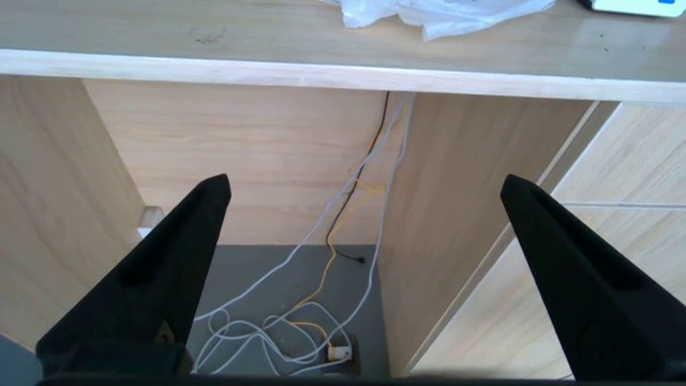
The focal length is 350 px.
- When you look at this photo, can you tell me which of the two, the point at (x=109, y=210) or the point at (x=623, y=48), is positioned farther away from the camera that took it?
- the point at (x=109, y=210)
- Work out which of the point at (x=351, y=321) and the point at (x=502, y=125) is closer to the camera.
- the point at (x=502, y=125)
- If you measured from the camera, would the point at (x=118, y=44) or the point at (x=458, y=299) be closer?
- the point at (x=118, y=44)
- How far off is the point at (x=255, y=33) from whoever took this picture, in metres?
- 0.237 m
